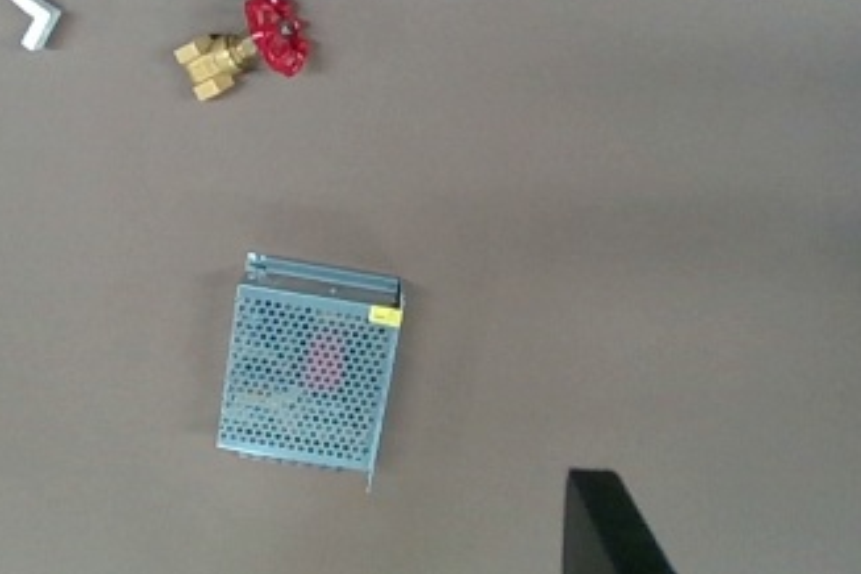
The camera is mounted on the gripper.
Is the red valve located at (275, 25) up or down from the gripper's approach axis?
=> up
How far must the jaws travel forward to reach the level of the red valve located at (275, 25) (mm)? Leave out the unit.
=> 413
